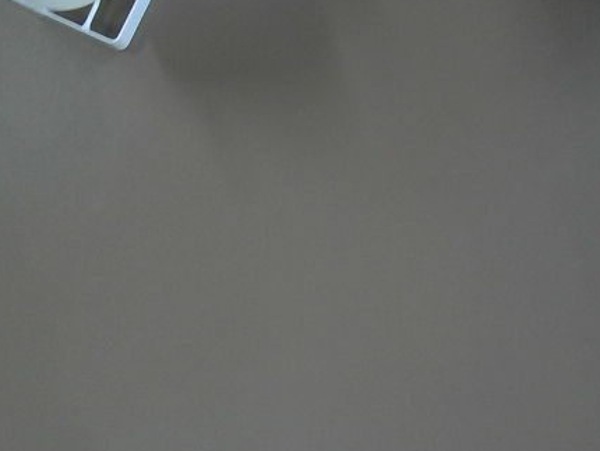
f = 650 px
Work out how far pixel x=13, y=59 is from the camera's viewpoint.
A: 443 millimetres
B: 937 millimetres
A
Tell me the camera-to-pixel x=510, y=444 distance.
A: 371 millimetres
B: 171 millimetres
A
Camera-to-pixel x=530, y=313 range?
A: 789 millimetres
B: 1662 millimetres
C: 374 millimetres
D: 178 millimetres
C
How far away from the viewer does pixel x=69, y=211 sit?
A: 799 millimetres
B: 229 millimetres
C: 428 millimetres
C
